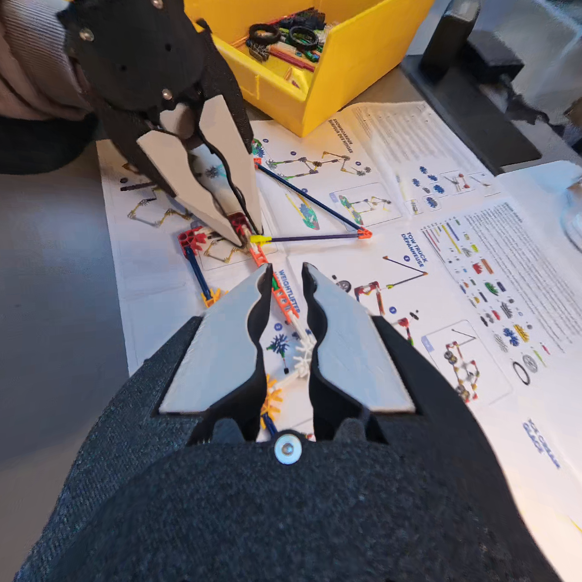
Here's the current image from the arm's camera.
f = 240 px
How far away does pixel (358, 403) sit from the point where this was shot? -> Roughly 6.5 cm from the viewpoint.
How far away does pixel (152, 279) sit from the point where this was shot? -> Roughly 20.7 cm from the viewpoint.
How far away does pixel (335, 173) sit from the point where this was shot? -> Roughly 27.8 cm from the viewpoint.
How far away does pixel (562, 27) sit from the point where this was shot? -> Roughly 234.1 cm from the viewpoint.
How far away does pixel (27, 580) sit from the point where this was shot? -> Roughly 3.9 cm from the viewpoint.
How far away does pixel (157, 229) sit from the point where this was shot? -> Roughly 22.5 cm from the viewpoint.
